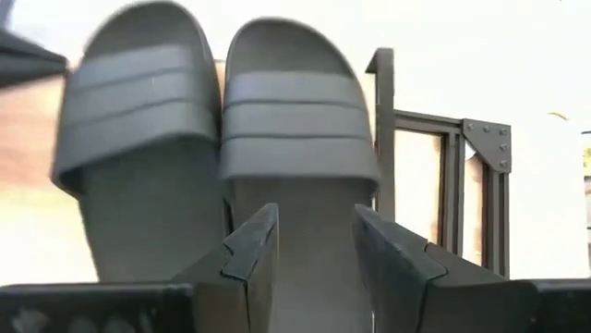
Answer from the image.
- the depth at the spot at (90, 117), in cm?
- 18.3 centimeters
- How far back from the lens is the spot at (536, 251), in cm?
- 35.9 centimeters
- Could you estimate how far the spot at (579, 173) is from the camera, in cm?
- 38.3 centimeters
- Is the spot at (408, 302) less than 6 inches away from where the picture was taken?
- yes
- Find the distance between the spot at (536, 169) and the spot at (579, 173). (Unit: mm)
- 59 millimeters
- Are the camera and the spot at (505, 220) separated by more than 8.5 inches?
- yes
